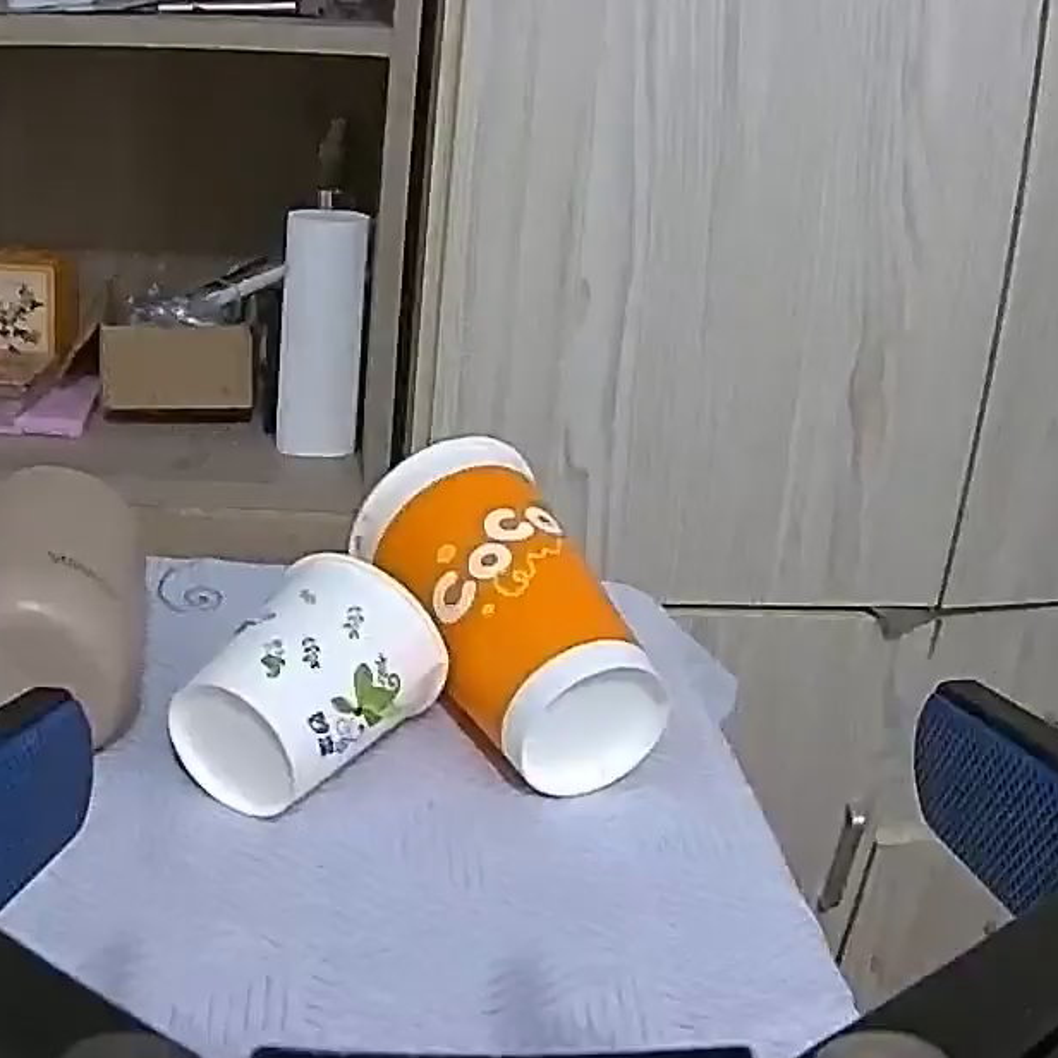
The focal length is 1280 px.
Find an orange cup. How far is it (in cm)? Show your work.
Pixel: (548, 670)
Opposite edges: (448, 661), (590, 567)
Size in the image = √((590 − 448)² + (661 − 567)²) = 170 px
Real size ≈ 6.1 cm
Depth = focal length × real size ÷ size in the image = 1280 × 6.1 ÷ 170 = 45.9 cm
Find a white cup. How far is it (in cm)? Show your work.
Pixel: (339, 662)
Opposite edges: (182, 764), (414, 598)
Size in the image = √((414 − 182)² + (764 − 598)²) = 285 px
Real size ≈ 9.8 cm
Depth = focal length × real size ÷ size in the image = 1280 × 9.8 ÷ 285 = 44.0 cm
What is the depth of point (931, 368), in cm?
82.6
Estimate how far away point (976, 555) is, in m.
0.88
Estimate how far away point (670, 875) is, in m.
0.40
